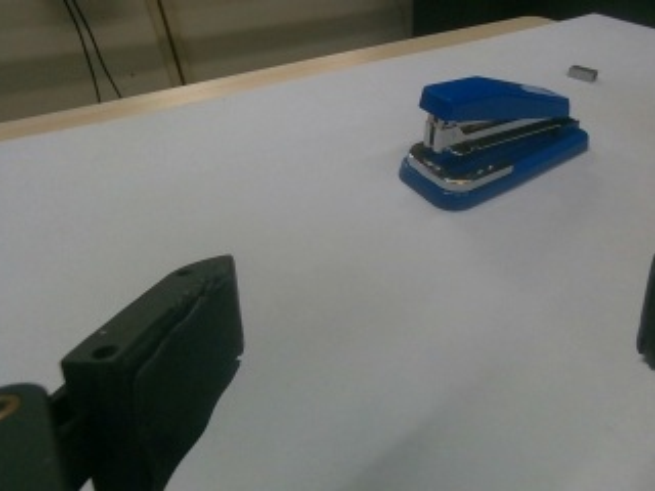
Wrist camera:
Q: 20 centimetres: is the stapler seen at (502,131) wider than that? Answer yes or no.
A: No
Q: Along its longest axis, how long is the stapler seen at (502,131)?
A: 11.0 centimetres
